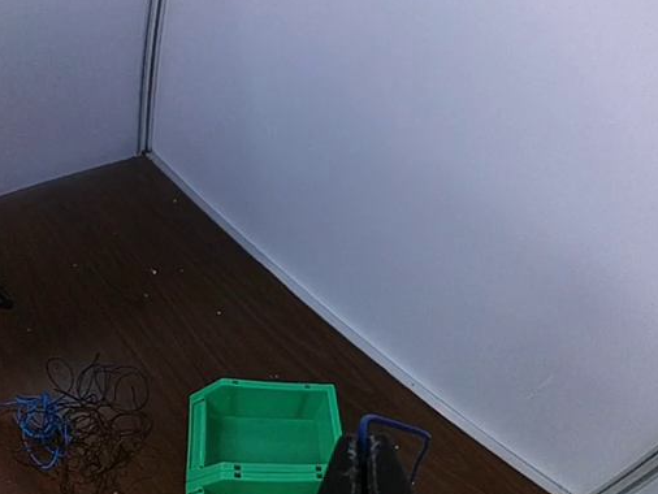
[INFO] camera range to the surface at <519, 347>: 21 in
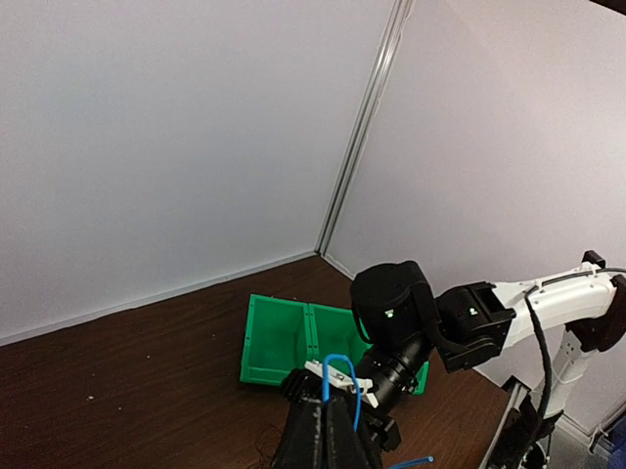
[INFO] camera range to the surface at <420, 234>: 34 in
